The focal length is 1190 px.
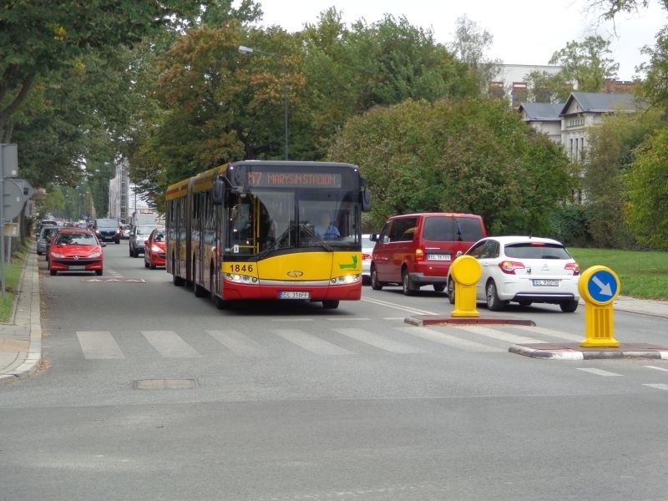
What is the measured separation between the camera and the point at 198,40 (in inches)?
2495

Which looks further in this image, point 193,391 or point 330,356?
point 330,356

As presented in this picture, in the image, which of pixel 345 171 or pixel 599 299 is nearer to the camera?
pixel 599 299

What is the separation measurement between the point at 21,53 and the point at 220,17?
5423cm

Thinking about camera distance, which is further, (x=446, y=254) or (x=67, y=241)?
(x=67, y=241)

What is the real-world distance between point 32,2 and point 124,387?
12550 mm

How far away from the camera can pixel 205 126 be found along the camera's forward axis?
210 feet

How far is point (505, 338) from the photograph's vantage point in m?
17.1

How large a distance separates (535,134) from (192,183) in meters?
41.9

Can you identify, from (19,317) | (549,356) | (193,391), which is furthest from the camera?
(19,317)

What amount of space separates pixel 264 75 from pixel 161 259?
20341 millimetres

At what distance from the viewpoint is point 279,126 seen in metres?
65.9

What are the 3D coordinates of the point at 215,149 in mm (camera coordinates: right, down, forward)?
(-6282, -5349, 63188)

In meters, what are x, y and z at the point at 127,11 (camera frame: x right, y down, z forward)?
(-3.87, -4.48, 22.25)

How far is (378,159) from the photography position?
5050 cm

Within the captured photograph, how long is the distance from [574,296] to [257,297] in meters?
6.12

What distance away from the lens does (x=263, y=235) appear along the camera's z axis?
21.2 metres

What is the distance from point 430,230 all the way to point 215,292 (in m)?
7.00

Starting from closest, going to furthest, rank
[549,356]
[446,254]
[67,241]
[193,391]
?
[193,391], [549,356], [446,254], [67,241]

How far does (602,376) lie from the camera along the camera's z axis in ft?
41.4

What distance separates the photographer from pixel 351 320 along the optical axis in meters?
20.7

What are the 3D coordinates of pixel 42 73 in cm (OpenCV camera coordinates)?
(-575, -348, 2342)

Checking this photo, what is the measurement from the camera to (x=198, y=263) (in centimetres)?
2628
